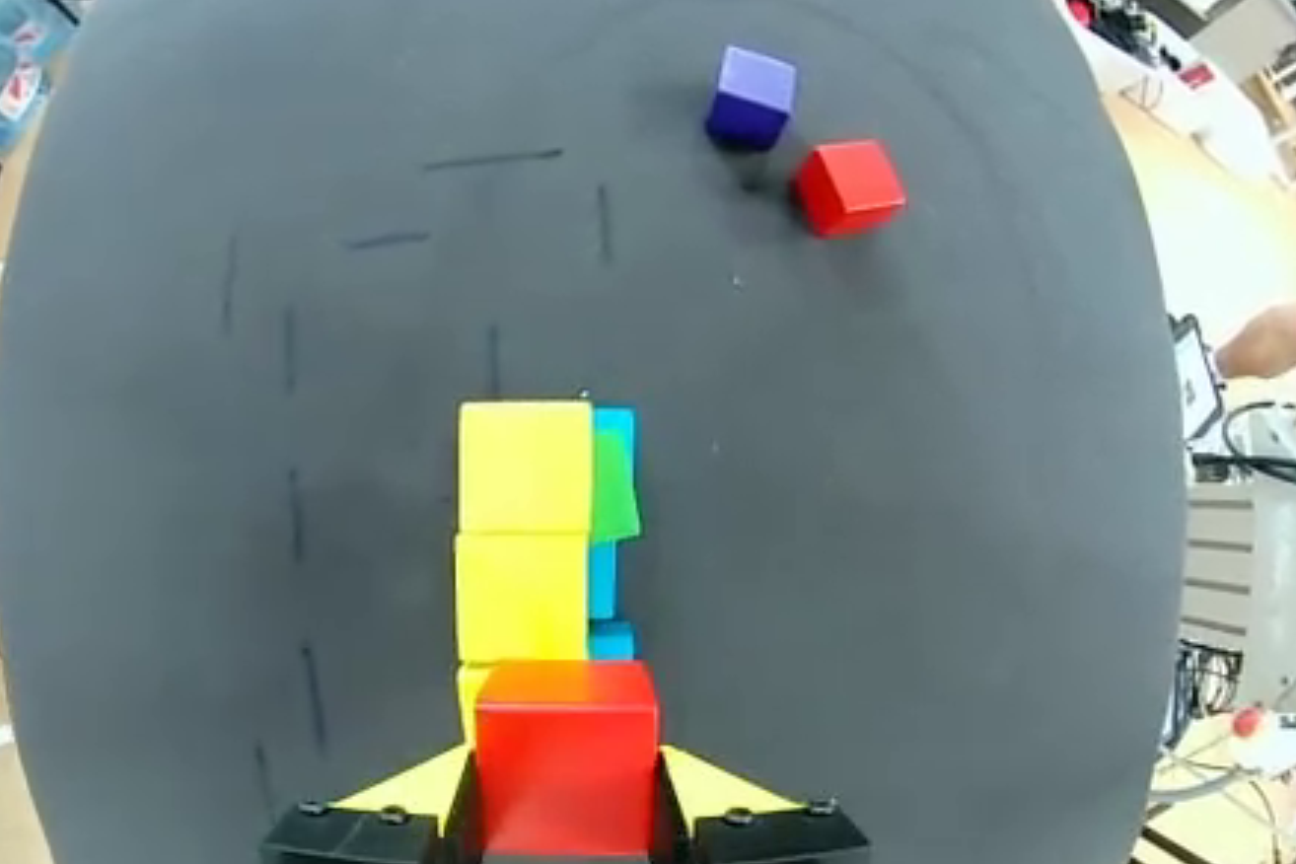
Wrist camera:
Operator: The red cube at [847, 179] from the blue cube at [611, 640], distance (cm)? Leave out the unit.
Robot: 19.3
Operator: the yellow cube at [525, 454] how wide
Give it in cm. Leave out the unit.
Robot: 3.1
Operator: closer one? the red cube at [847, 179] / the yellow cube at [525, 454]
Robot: yellow cube
